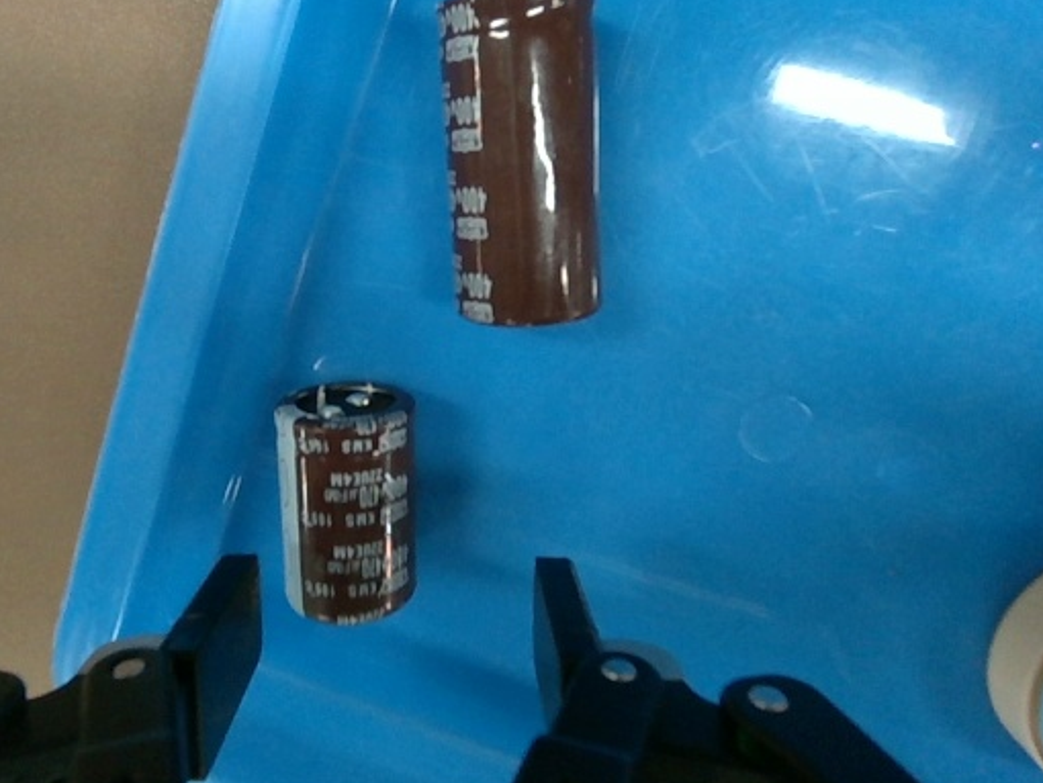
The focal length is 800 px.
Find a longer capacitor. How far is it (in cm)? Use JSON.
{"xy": [520, 156], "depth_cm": 14.3}
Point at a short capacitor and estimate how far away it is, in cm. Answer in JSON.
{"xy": [348, 499], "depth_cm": 16.3}
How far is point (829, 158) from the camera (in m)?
0.16
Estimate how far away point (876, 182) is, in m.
0.17
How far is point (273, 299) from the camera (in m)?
0.17
